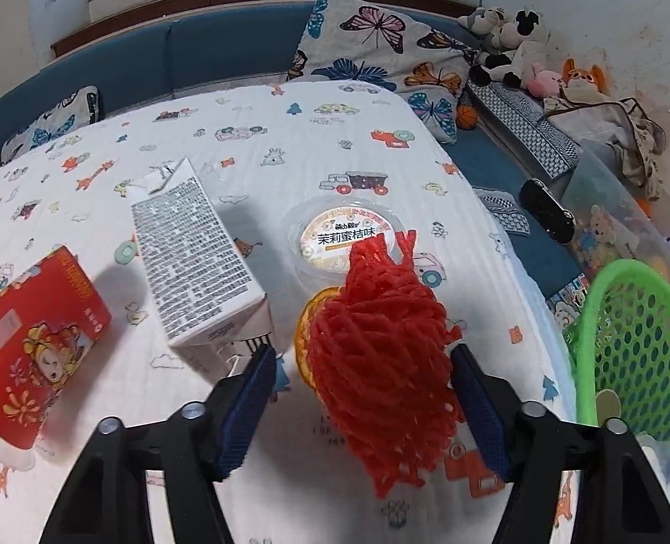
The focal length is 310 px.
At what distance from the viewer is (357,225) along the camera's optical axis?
0.181 meters

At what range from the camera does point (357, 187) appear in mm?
241

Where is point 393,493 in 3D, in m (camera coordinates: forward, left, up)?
(0.120, -0.025, -0.106)

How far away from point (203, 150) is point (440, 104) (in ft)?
2.797

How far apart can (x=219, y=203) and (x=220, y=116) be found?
0.153m

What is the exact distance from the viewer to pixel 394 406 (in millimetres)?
94

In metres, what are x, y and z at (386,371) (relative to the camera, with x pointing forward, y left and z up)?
(0.094, -0.016, -0.031)

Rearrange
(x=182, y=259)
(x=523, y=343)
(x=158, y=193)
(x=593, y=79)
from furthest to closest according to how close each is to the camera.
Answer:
(x=593, y=79) > (x=523, y=343) > (x=158, y=193) > (x=182, y=259)

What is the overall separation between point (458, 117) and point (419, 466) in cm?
108.1

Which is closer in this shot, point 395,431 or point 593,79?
point 395,431

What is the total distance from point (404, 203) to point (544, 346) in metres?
0.147

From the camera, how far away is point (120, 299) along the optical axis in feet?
0.557

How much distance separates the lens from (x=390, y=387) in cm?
9.4

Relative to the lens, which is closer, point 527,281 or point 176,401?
point 176,401

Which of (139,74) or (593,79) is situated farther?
(139,74)

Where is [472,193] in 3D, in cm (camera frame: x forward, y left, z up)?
(25.0, -12.0, 7.0)

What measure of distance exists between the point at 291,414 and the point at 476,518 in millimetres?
111

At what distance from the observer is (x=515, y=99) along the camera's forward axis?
78.5cm

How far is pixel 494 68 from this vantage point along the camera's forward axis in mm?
821

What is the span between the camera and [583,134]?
588 mm

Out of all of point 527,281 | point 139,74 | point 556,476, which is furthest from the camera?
point 139,74

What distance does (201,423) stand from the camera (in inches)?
2.74

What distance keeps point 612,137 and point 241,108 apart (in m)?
0.888
